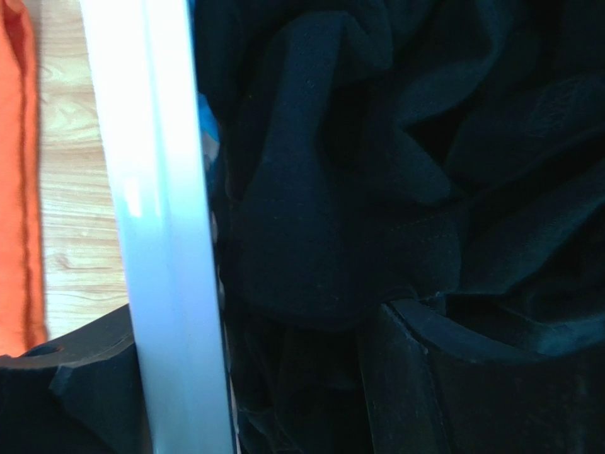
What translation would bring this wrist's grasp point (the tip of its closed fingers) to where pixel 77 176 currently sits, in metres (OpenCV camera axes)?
(-0.103, -0.042, 0.047)

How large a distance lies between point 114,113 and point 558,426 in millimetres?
75

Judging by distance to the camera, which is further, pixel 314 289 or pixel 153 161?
pixel 314 289

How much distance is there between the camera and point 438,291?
4.68 inches

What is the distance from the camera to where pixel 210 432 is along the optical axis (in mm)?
82

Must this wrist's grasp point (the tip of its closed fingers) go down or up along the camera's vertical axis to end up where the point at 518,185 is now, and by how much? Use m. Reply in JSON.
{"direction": "up", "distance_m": 0.029}

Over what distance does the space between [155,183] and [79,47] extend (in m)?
0.162

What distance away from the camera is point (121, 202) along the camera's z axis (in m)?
0.070

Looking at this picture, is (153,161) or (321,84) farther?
(321,84)

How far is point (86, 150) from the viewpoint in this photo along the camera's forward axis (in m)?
0.196

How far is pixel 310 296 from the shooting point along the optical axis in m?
0.105

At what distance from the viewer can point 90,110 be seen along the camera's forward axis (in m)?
0.193

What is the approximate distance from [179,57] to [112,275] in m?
0.173

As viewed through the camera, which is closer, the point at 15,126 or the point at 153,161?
the point at 153,161

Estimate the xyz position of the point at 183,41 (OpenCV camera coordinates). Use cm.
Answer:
(-2.0, -3.1, 6.7)

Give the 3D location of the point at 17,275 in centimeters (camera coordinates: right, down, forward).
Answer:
(-14.4, 2.4, 19.5)

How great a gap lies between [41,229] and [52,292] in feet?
0.109

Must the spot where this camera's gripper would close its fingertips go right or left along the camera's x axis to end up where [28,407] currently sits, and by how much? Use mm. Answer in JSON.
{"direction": "left", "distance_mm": 25}

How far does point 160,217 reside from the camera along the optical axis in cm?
7.2

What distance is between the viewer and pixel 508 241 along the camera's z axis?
4.63 inches

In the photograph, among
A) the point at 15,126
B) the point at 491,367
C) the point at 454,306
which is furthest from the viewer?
the point at 15,126

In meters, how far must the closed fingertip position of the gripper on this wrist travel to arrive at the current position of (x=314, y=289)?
0.046

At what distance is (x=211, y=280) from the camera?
7.7 centimetres

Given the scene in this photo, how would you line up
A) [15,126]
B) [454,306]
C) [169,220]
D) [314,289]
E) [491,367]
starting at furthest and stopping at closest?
[15,126], [454,306], [314,289], [169,220], [491,367]

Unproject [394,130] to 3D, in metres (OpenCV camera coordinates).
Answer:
(0.027, -0.029, 0.122)

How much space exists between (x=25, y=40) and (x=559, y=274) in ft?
0.763
